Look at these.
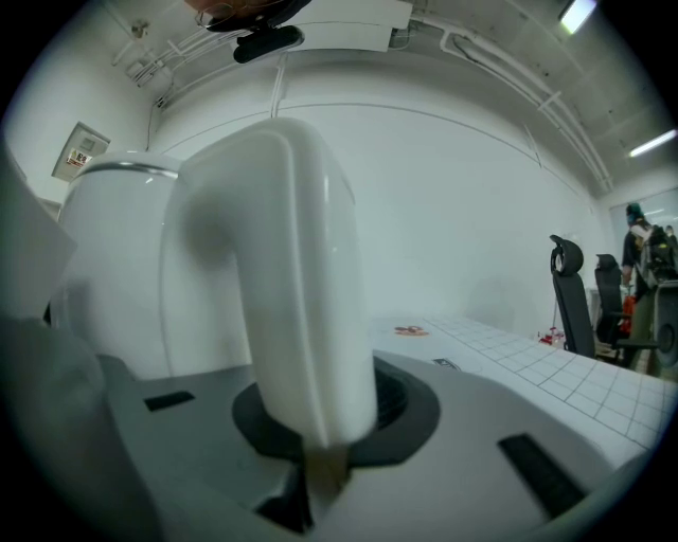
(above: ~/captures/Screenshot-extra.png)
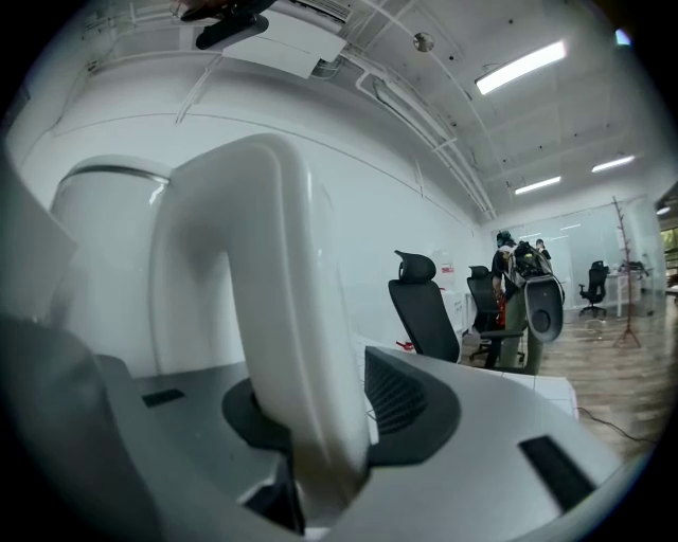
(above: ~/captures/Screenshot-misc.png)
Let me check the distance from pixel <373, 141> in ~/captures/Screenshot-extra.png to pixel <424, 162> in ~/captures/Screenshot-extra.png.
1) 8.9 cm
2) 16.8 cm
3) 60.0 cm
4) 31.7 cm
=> 4
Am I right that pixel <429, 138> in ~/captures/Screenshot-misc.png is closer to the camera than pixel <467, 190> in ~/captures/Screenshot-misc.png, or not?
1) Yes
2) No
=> 1
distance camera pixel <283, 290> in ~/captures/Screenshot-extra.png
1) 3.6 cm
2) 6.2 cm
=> 2
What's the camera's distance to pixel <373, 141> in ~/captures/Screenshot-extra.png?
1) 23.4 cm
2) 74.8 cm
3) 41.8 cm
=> 2
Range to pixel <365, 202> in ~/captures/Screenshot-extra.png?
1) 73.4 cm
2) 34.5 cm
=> 1
